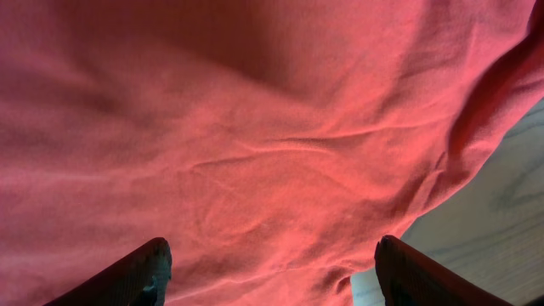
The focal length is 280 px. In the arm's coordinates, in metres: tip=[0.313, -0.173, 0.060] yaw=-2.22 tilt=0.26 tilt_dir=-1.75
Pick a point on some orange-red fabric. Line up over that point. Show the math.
Orange-red fabric: at (253, 130)
Where the gripper would land: (243, 171)
Offset right in the picture ≈ 0.006 m
Offset up in the picture ≈ 0.025 m
Picture right, in the arm's axes = (cos(yaw), sin(yaw)) = (cos(-2.22), sin(-2.22)) = (-0.605, -0.797)
Picture up, in the arm's axes = (-sin(yaw), cos(yaw)) = (0.797, -0.605)
Move = offset right * picture right + offset up * picture up = 0.006 * (-0.605, -0.797) + 0.025 * (0.797, -0.605) = (0.016, -0.020) m
New position = tip + move = (0.313, -0.173) + (0.016, -0.020) = (0.329, -0.193) m
Length of the move = sqrt(0.016^2 + (-0.020)^2) = 0.026 m
Already lined up (within 0.02 m)? 0.026 >= 0.02, so no
